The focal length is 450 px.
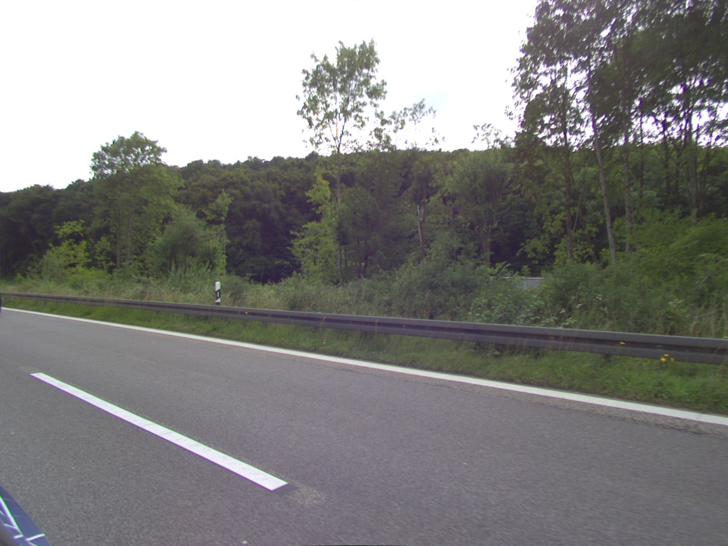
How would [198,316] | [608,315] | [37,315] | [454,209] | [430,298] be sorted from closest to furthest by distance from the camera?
[608,315] → [430,298] → [198,316] → [37,315] → [454,209]

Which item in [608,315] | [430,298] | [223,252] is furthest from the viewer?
[223,252]

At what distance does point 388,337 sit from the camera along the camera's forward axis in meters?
8.71

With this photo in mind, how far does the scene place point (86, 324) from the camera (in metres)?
15.4

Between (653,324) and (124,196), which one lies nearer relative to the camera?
(653,324)

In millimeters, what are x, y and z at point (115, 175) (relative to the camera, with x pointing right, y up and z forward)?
(-29326, 11219, 53231)

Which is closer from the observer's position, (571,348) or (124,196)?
(571,348)

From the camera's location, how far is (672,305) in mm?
7629

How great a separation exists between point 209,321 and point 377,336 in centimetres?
660

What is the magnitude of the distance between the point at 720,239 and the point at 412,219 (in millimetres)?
13870

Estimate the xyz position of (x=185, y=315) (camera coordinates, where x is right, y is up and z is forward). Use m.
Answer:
(-5.33, -1.22, 13.49)

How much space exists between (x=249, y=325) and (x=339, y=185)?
19.5 meters

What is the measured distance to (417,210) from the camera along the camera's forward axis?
26.2 m

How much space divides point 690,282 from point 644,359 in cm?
281

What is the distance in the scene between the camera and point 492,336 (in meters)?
7.21

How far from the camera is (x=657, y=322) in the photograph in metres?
7.55

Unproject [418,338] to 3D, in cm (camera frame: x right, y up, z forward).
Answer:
(103, -119, 853)

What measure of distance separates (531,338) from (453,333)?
4.20ft

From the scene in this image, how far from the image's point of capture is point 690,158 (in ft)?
67.8

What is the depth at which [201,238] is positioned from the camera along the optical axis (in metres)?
40.6

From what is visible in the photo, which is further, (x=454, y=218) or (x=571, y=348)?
(x=454, y=218)

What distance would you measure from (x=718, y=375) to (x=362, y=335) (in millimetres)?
5762

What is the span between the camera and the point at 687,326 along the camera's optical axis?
24.2ft
